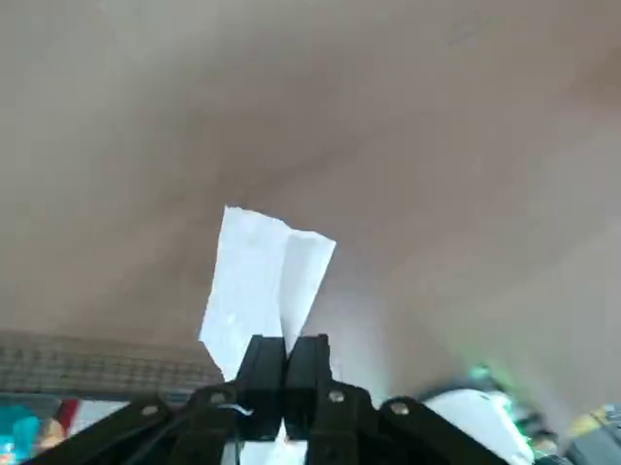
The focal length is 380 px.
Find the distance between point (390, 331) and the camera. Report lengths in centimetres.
About 42.4 centimetres.
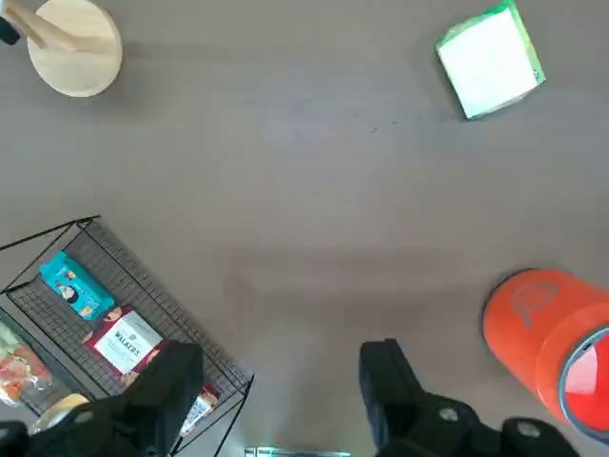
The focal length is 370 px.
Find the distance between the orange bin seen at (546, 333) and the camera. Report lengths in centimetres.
About 46.4 centimetres.
